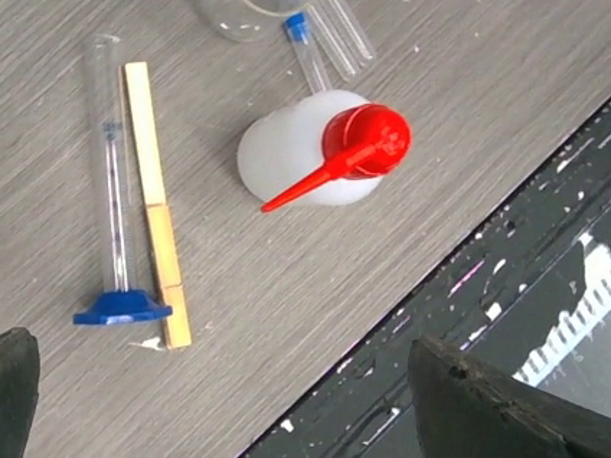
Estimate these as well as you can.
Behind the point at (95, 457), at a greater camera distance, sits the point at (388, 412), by 2.9 inches.
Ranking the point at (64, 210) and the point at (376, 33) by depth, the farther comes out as the point at (376, 33).
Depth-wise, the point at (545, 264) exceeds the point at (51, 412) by 5.1 inches.
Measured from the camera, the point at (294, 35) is 16.1 inches away.
